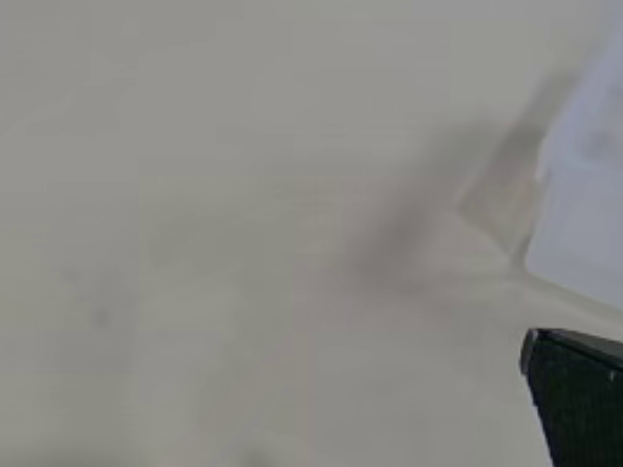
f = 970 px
From the look of it, point (490,314) is 10.4in from the camera.
From the look of it, point (368,256) is 11.0in from the camera.
Point (478,310) has a depth from the camera of 10.5in.
